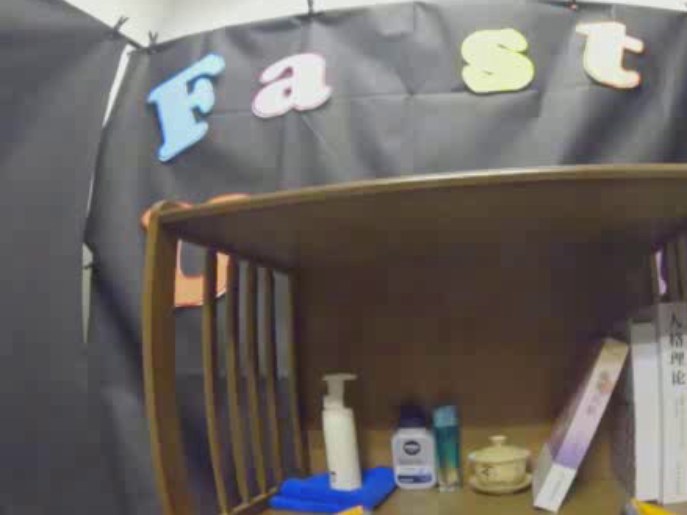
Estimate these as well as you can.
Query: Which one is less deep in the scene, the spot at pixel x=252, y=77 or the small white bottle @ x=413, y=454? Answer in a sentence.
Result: Between the small white bottle @ x=413, y=454 and the spot at pixel x=252, y=77, the nearer to the camera turns out to be the small white bottle @ x=413, y=454.
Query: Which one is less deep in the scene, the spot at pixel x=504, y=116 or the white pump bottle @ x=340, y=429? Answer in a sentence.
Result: Between the white pump bottle @ x=340, y=429 and the spot at pixel x=504, y=116, the nearer to the camera turns out to be the white pump bottle @ x=340, y=429.
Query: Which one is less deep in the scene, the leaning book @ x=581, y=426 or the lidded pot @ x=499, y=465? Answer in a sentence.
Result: Between the lidded pot @ x=499, y=465 and the leaning book @ x=581, y=426, the nearer to the camera turns out to be the leaning book.
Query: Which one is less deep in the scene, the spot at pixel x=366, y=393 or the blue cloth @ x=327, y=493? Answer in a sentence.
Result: Between the blue cloth @ x=327, y=493 and the spot at pixel x=366, y=393, the nearer to the camera turns out to be the blue cloth @ x=327, y=493.
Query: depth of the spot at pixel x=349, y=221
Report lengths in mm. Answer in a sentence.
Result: The range from the camera to the spot at pixel x=349, y=221 is 524 millimetres.
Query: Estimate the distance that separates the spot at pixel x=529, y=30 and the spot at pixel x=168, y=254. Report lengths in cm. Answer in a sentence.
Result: The Euclidean distance from the spot at pixel x=529, y=30 to the spot at pixel x=168, y=254 measures 137.3 centimetres.
